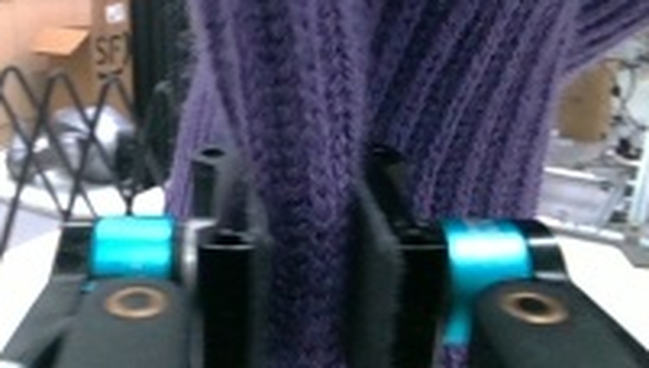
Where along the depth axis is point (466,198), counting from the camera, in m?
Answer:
0.114
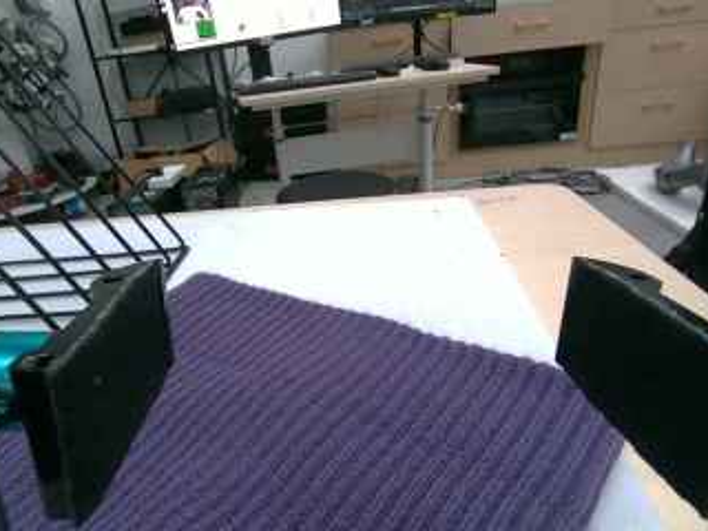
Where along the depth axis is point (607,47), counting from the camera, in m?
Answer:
2.420
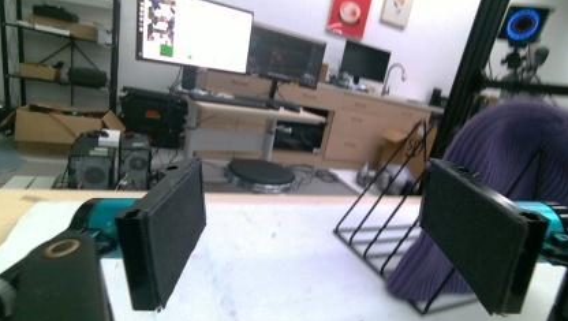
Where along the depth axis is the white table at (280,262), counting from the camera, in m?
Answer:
0.331
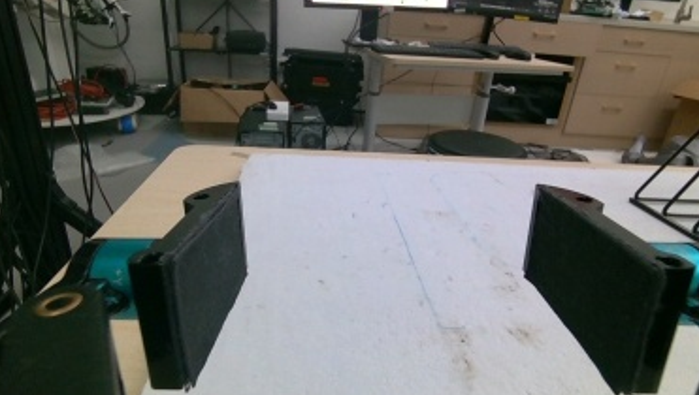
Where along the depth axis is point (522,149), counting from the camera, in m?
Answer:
1.307
